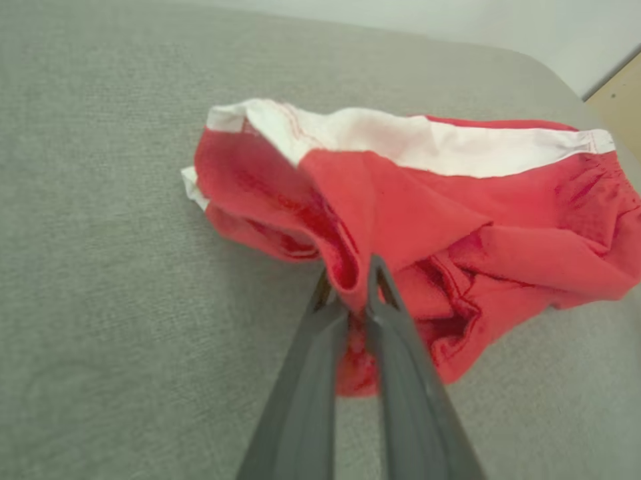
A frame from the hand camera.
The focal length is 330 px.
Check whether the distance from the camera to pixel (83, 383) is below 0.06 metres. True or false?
False.

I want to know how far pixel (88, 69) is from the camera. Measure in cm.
I'd estimate 19 centimetres.

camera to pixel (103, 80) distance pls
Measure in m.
About 0.19 metres.

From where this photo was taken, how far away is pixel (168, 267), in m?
Depth: 0.14 metres.

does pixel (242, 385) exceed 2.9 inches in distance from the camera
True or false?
True.

